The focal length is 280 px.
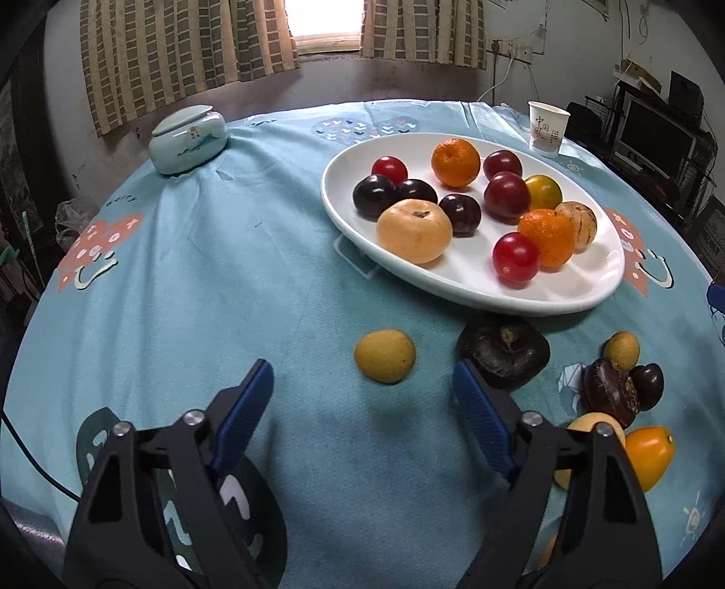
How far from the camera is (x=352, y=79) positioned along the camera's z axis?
81.3 centimetres

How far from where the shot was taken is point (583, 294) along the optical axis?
14.0cm

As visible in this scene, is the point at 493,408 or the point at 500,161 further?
the point at 500,161

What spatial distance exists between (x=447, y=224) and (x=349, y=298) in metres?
0.073

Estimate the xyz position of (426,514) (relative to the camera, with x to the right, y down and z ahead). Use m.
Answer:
(0.027, 0.095, 0.085)

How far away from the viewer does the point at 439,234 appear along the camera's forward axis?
15.1cm

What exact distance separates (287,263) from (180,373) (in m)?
0.101

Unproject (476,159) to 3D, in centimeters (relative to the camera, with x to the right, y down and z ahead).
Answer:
(10.2, -11.5, 21.6)

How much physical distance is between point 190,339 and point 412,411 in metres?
0.132

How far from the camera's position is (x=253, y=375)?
97 millimetres

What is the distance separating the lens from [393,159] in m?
0.218

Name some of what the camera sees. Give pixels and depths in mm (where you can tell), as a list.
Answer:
- orange-yellow fruit (649, 456)
- white oval plate (585, 297)
- pale green lidded jar (187, 138): 301 mm
- small yellow fruit (384, 356): 120 mm
- dark flat fruit (504, 351): 116 mm
- paper cup (547, 128): 309 mm

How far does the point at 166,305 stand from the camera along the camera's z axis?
15.9cm

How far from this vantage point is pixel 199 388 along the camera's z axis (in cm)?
12.2

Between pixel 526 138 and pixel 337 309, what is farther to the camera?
pixel 526 138

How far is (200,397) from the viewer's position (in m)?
0.119

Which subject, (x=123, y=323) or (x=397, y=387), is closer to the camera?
(x=397, y=387)

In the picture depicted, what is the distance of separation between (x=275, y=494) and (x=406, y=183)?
0.207 m
